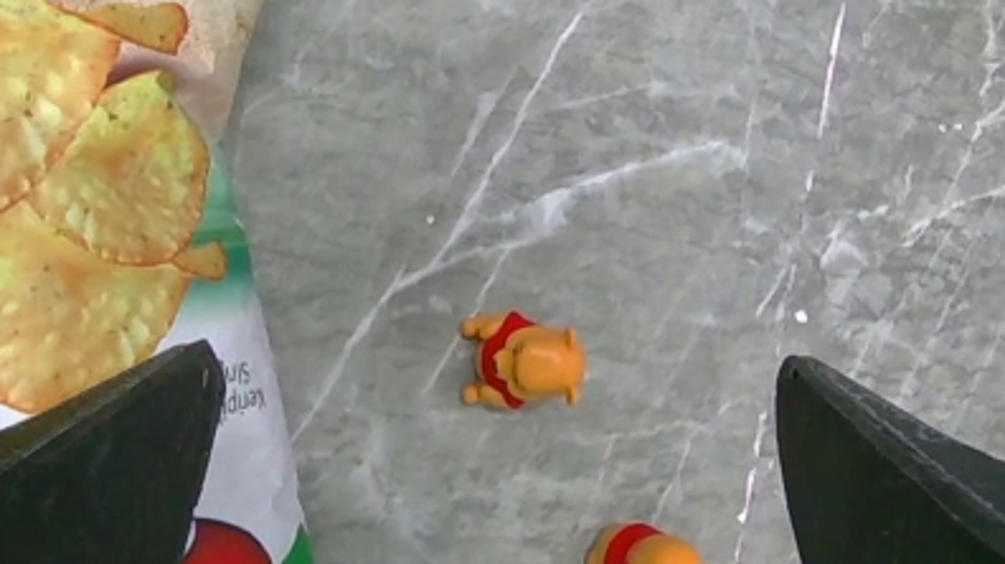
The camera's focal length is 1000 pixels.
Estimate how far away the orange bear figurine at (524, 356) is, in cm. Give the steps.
Actual size ≈ 2.9 cm
Endpoints: (524, 316), (524, 405)
Size in pixels = 405 - 316 = 89 px
Depth = focal length × actual size / size in pixels = 1000 × 2.9 / 89 = 32.6 cm
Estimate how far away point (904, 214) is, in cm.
43.8
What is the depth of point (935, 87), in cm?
45.2
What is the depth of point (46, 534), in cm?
9.8
